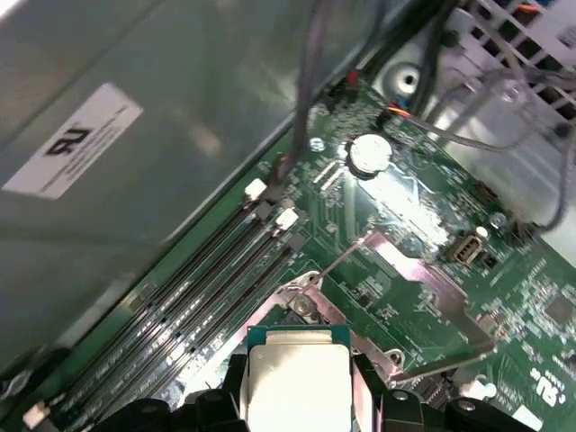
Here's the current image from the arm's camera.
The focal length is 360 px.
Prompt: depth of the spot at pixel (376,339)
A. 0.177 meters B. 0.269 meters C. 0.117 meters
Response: A

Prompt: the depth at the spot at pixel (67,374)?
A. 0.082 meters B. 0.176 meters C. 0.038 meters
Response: B

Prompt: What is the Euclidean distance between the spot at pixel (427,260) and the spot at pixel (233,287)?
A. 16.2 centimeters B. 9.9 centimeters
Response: B

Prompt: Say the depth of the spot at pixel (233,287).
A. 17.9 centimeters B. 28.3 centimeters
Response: A

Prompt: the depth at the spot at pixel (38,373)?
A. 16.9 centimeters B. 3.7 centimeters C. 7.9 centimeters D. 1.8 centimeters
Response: A

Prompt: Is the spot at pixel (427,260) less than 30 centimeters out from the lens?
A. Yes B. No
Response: A

